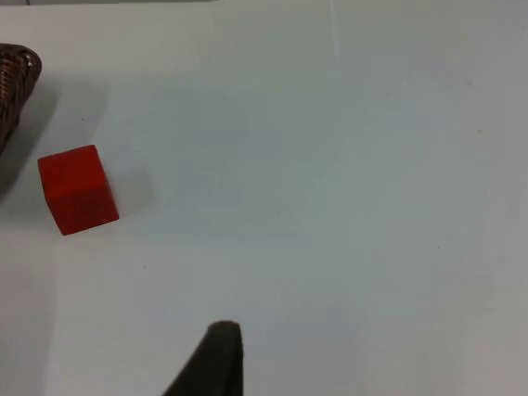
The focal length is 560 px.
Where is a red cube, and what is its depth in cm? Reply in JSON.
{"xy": [76, 188], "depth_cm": 45.5}
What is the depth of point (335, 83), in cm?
60.8
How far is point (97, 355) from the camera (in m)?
0.414
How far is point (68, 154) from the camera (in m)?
0.480
